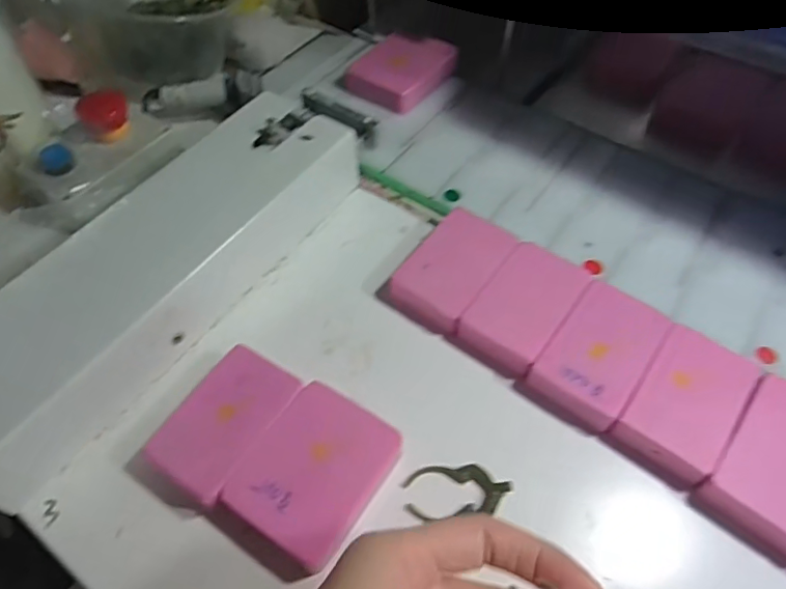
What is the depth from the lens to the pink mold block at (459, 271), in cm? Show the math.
Edge pixels: (483, 219), (413, 317)
Real size parallel to the image plane ≈ 6.8 cm
Size in the image = sqrt((483 - 413)^2 + (317 - 219)^2) = 120 px
Focal length ≈ 580 px
Depth = focal length * real size / size in the image = 580 * 6.8 / 120 = 32.9 cm
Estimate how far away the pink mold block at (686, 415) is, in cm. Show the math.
Edge pixels: (725, 347), (654, 465)
Real size parallel to the image plane ≈ 6.5 cm
Size in the image = sqrt((725 - 654)^2 + (465 - 347)^2) = 138 px
Depth = focal length * real size / size in the image = 580 * 6.5 / 138 = 27.3 cm
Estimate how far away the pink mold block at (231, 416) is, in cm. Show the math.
Edge pixels: (265, 358), (173, 481)
Real size parallel to the image plane ≈ 7.3 cm
Size in the image = sqrt((265 - 173)^2 + (481 - 358)^2) = 154 px
Depth = focal length * real size / size in the image = 580 * 7.3 / 154 = 27.5 cm
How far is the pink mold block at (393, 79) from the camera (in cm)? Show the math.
Edge pixels: (343, 83), (458, 51)
Real size parallel to the image plane ≈ 8.7 cm
Size in the image = sqrt((458 - 343)^2 + (83 - 51)^2) = 119 px
Depth = focal length * real size / size in the image = 580 * 8.7 / 119 = 42.4 cm
